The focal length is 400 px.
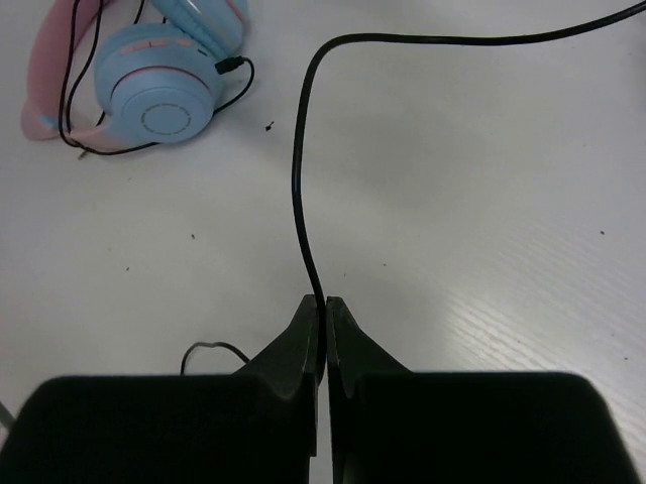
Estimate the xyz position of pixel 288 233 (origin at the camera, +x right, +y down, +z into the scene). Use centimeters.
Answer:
(-3.1, -1.0, 28.8)

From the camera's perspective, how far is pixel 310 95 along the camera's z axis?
305mm

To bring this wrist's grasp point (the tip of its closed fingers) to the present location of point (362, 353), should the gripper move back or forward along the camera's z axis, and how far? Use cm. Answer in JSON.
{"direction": "back", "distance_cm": 5.9}

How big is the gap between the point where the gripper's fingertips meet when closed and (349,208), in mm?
142

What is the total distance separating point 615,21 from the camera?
0.857ft

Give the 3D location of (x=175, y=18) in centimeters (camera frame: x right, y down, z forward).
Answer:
(-10.6, -15.6, 26.8)

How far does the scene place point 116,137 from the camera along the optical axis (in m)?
0.294

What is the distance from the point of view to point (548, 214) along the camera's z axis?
9.83 inches

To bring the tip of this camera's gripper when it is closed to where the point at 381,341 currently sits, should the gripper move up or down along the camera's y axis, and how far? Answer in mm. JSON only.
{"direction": "down", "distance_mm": 40}

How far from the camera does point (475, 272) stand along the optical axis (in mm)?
253

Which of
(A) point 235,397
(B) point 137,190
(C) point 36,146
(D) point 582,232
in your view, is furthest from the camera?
(C) point 36,146

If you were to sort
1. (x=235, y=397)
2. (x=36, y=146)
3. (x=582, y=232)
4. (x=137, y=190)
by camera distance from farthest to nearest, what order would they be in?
(x=36, y=146), (x=137, y=190), (x=582, y=232), (x=235, y=397)

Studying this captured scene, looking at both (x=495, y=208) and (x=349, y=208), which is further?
(x=349, y=208)

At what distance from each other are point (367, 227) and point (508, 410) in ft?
0.804

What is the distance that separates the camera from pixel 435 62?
286 mm

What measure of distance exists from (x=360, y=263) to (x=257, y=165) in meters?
0.111

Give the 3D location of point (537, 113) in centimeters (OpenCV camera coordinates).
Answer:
(13.8, -8.9, 26.3)

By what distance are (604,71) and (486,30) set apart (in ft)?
0.270

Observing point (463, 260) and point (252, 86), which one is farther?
point (252, 86)

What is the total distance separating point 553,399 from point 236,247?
278 millimetres

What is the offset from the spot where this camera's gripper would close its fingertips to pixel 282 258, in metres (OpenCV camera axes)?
(-0.032, -0.013, 0.137)

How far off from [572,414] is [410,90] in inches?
11.32

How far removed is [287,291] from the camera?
0.280 meters

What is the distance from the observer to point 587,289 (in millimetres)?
237

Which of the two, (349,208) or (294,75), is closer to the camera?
(349,208)

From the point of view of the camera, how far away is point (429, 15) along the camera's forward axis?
0.294 meters

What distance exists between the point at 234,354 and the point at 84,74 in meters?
0.296
